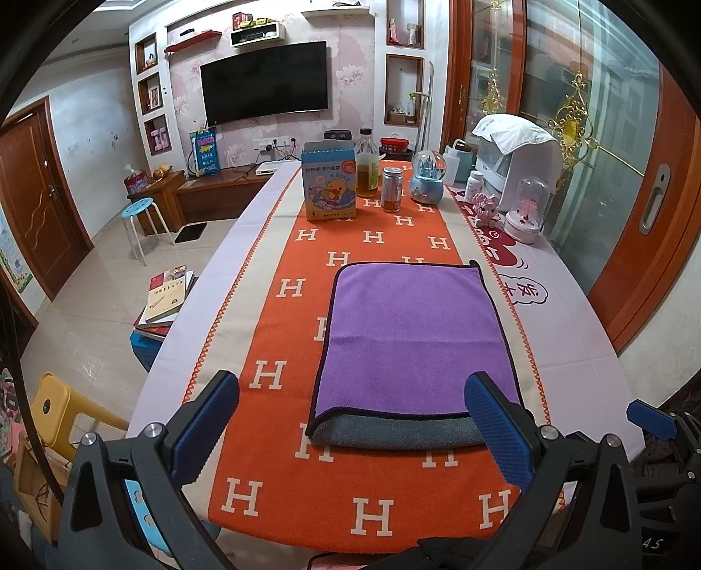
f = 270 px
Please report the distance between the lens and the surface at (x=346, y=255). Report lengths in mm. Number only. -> 548
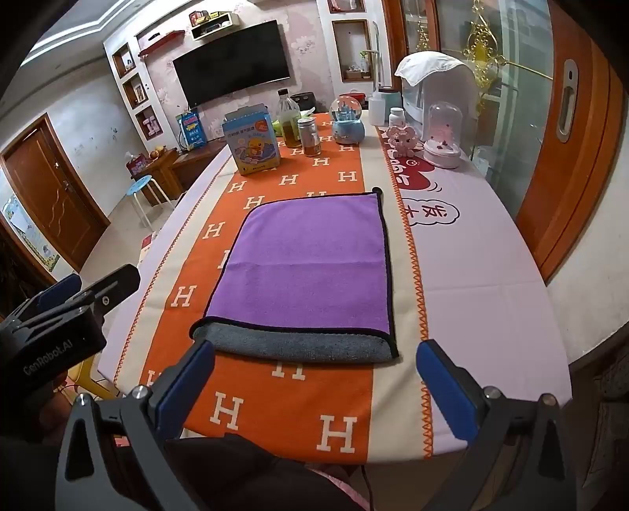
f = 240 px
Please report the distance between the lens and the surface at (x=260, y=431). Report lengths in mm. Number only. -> 249
